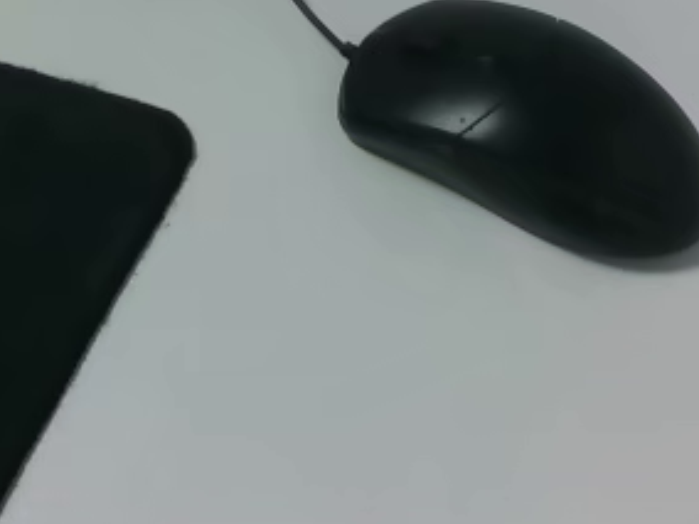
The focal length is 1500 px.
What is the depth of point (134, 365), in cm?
41.6
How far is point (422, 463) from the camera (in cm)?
39.0
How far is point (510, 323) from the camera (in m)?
0.41
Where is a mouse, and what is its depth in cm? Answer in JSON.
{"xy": [532, 126], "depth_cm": 41.4}
